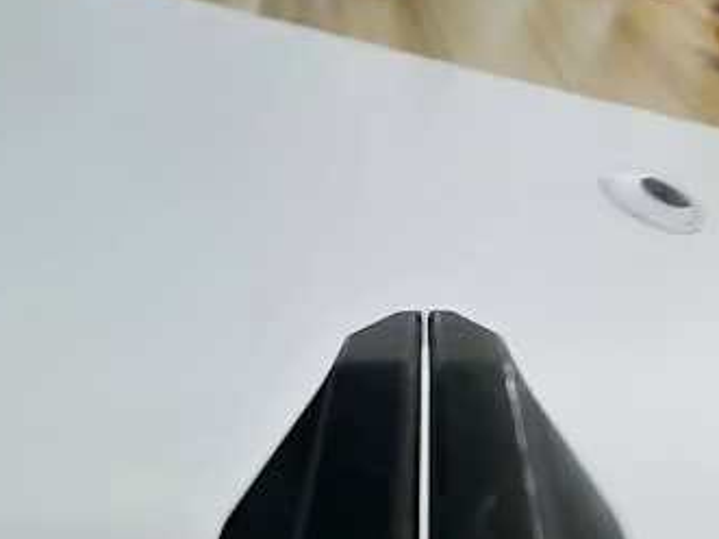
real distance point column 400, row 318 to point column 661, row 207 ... 30.0 centimeters
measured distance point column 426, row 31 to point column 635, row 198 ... 20.6 centimeters
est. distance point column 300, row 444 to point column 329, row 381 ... 1.0 centimeters
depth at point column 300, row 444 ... 6.9 centimeters
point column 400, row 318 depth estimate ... 9.0 centimeters
